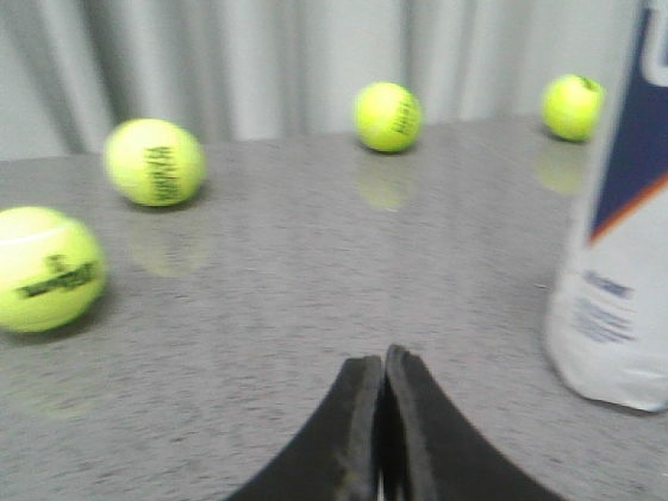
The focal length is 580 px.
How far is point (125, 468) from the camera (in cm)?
25.3
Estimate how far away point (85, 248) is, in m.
0.319
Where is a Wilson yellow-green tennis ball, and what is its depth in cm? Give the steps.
Position in the image: (155, 161)
Edge pixels: (154, 119), (154, 205)
Size in the image = 205 - 119 = 86 px
Actual size: about 6.4 cm
Depth = focal length * actual size / size in the image = 580 * 6.4 / 86 = 43.2 cm
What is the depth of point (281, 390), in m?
0.296
